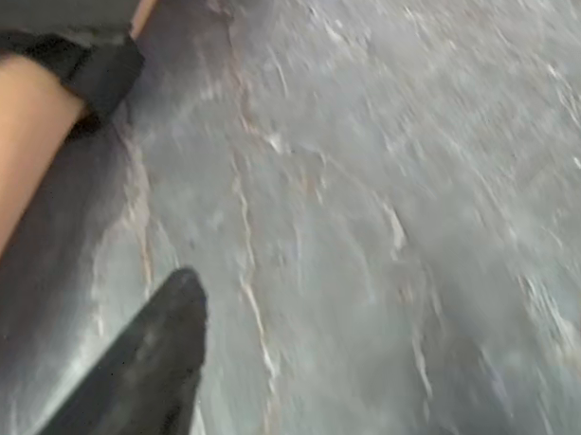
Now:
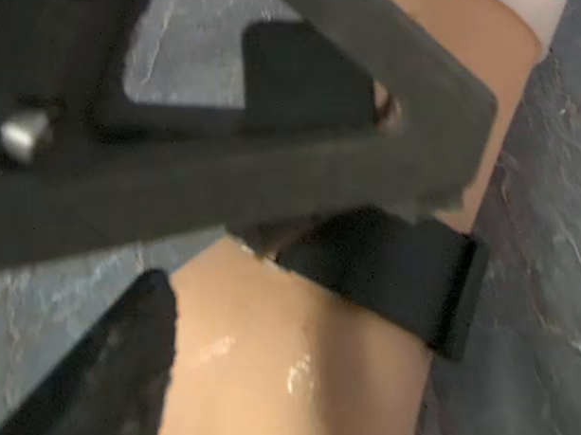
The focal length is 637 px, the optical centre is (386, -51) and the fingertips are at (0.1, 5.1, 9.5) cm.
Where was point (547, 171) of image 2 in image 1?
[269, 18]
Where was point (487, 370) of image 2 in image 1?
[193, 160]
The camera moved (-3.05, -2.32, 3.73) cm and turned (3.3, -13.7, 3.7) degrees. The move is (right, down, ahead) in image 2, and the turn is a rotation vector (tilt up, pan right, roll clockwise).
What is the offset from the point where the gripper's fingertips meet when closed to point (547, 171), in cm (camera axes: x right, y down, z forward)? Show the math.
In image 1: (269, 18)
Lens distortion: small
Corrected for the turn = (269, 18) rotated by (-3.3, 13.7, -3.7) degrees = (428, 57)
Disparity in x = 428 - 547 = -119 px
Pixels from centre = 428 - 386 = 42 px
Depth = (focal length * move right - pixels from centre * move ahead) / disparity = (637 * (-3.05) - 42 * 3.73) / (-119) = (-1942.85 - 156.66) / (-119) = -2099.51 / (-119) = 17.6 cm
Right of the camera: about 4.4 cm
Down from the camera: about 5.7 cm
Offset = (right, down, depth) - fingertips = (4.4, 5.7, 17.6) - (0.1, 5.1, 9.5) = (4.3, 0.6, 8.1) cm
Between the fingers? no
